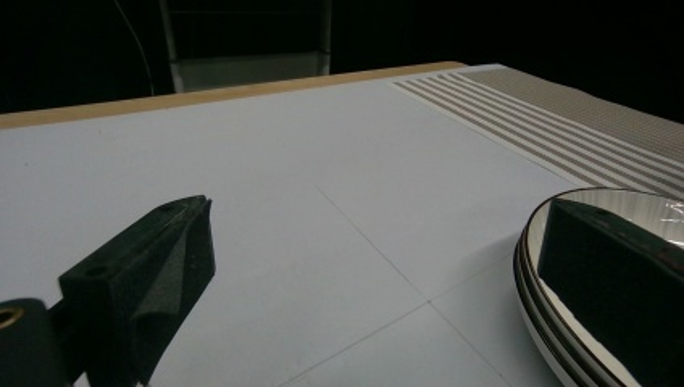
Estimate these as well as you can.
camera depth of pixel x=650, y=191: 32.8 centimeters
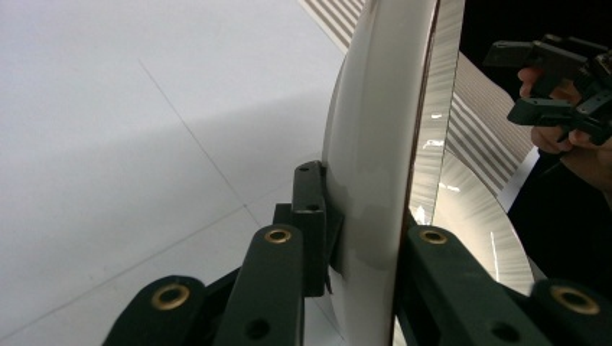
camera depth of pixel x=215, y=234: 18.8 centimeters
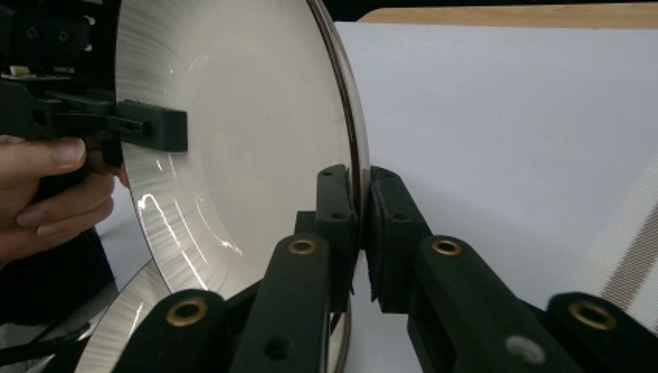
camera depth of pixel x=520, y=187: 23.9 centimeters
